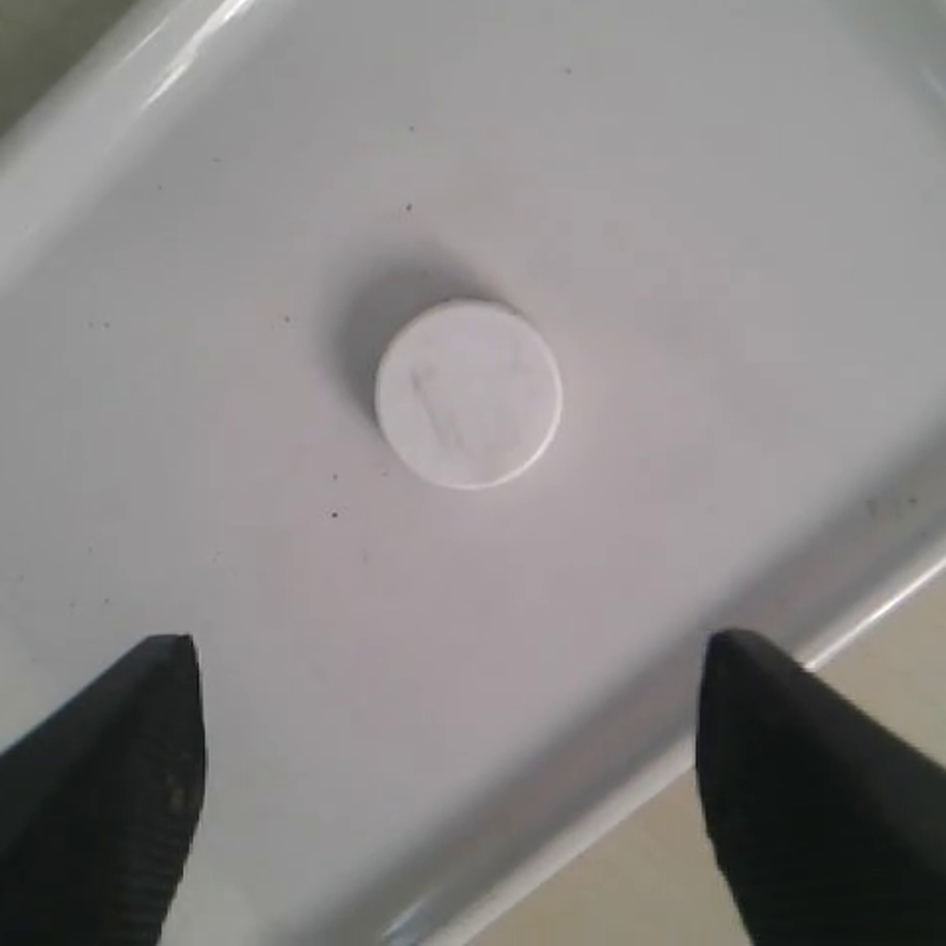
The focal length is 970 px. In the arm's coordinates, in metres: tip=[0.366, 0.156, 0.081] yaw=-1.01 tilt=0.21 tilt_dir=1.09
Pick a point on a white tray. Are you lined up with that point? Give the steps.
White tray: at (763, 237)
Where the gripper would land: (489, 507)
Error right in the image ≈ 0.056 m
Error up in the image ≈ 0.061 m
Image right, in the arm's axes = (cos(yaw), sin(yaw)) = (cos(-1.01), sin(-1.01)) = (0.532, -0.847)
Image up, in the arm's axes = (-sin(yaw), cos(yaw)) = (0.847, 0.532)
Move = error right × image right + error up × image up = 0.056 × (0.532, -0.847) + 0.061 × (0.847, 0.532) = (0.081, -0.015) m
Target = tip + move = (0.366, 0.156) + (0.081, -0.015) = (0.447, 0.141) m
Distance to move = √(0.081² + (-0.015)²) = 0.082 m
Lined up (within 0.02 m)? 0.082 ≥ 0.02, so no
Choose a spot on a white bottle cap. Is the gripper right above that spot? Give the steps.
White bottle cap: at (472, 393)
Where the gripper would land: (489, 507)
Error right in the image ≈ -0.004 m
Error up in the image ≈ 0.027 m
Image right, in the arm's axes = (cos(yaw), sin(yaw)) = (cos(-1.01), sin(-1.01)) = (0.532, -0.847)
Image up, in the arm's axes = (-sin(yaw), cos(yaw)) = (0.847, 0.532)
Move = error right × image right + error up × image up = -0.004 × (0.532, -0.847) + 0.027 × (0.847, 0.532) = (0.021, 0.018) m
Target = tip + move = (0.366, 0.156) + (0.021, 0.018) = (0.387, 0.174) m
Distance to move = √(0.021² + 0.018²) = 0.028 m
Lined up (within 0.02 m)? 0.028 ≥ 0.02, so no
